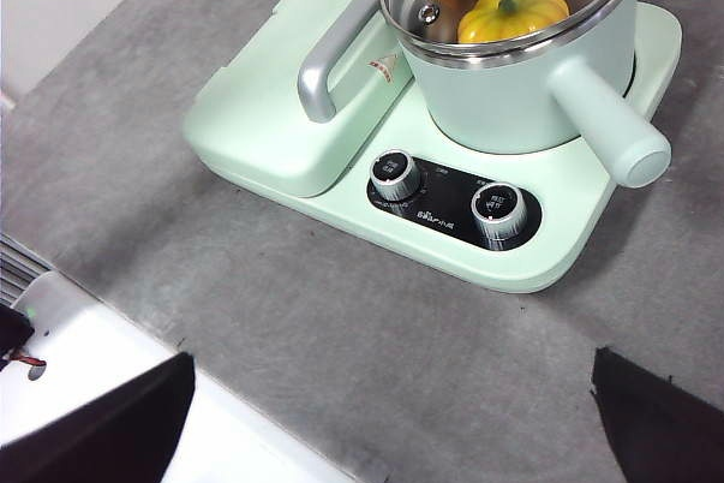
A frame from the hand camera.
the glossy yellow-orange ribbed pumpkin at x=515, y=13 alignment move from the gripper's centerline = Right: 8 cm, then up: 8 cm
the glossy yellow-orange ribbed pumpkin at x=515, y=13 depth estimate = 38 cm
